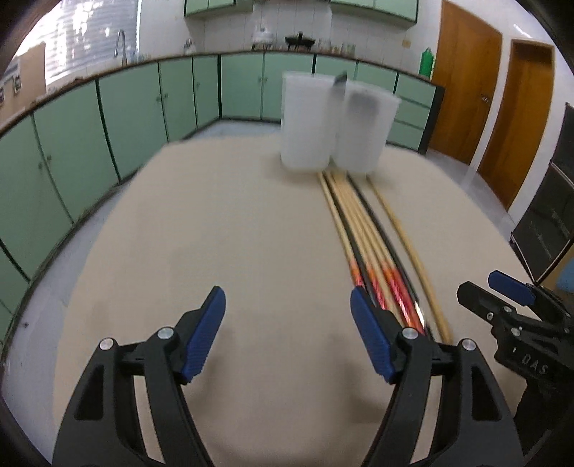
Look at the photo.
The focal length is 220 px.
Kindly provide the distance between the surface at column 225, row 86 and the surface at column 269, row 375. Answer in meters. 2.39
What is the distance between the surface at column 467, row 155 and the surface at column 297, row 341, measured point to point in meters? 3.15
Tell me how far into the scene the surface at column 368, row 76 sits, measured from the camera. Answer in meters. 1.43
The surface at column 269, row 375 is how far from the camera in meters? 0.11
How far does the camera sit from the surface at column 447, row 99 in meters? 1.65
Is the surface at column 297, row 341 further away from the camera than the surface at column 300, row 123? (yes/no) no
Estimate depth: the surface at column 467, row 155. Answer in meters. 1.99
Can you estimate how far the surface at column 368, row 76 is from the surface at column 447, row 99 in meters? 1.16
